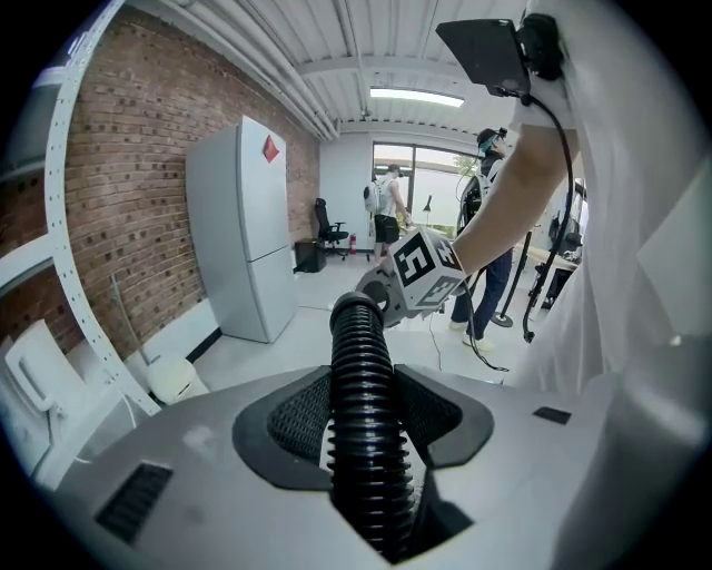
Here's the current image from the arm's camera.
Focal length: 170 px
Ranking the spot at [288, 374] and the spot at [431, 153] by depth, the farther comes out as the spot at [431, 153].
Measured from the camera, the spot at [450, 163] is 2.96 metres away.
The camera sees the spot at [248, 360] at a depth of 1.01 metres.
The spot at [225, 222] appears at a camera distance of 0.80 metres.
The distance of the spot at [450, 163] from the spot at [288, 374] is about 4.44 metres.
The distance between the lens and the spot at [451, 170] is 3.02 metres.
